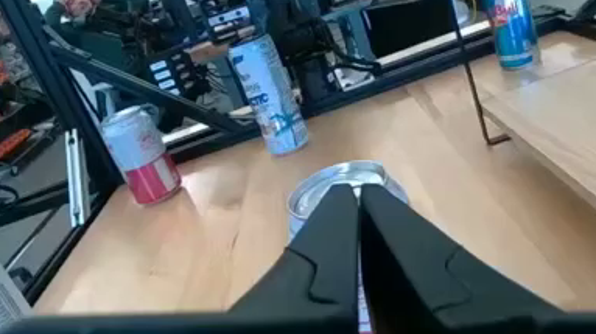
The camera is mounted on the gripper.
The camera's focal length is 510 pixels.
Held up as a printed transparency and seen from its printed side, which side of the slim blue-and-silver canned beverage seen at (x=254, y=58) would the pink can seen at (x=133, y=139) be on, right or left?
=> left
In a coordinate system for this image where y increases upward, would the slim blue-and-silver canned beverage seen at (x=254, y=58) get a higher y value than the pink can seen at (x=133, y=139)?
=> yes
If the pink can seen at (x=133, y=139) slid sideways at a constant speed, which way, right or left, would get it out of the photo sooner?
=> left
